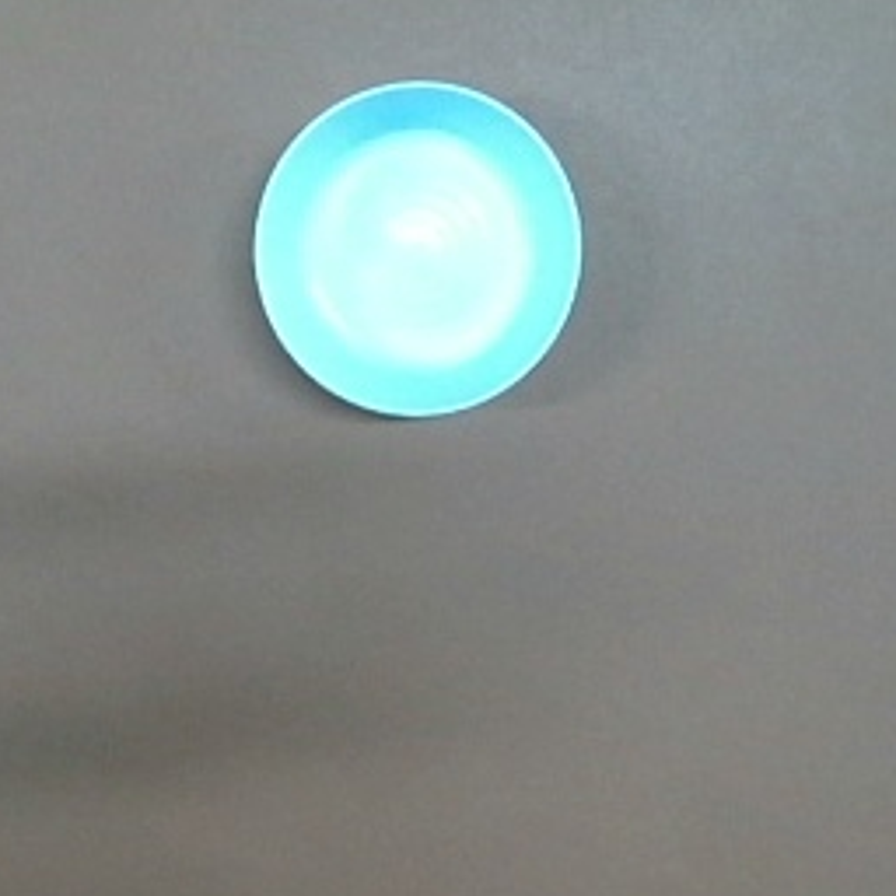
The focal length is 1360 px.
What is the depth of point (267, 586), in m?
0.572
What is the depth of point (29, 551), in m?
0.572
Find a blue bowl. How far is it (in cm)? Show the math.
Pixel: (421, 218)
Opposite edges: (418, 82), (418, 414)
Apparent size = 414 - 82 = 332 px
Actual size: about 12.3 cm
Distance = focal length * actual size / apparent size = 1360 * 12.3 / 332 = 50.4 cm
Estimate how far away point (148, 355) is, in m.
0.553
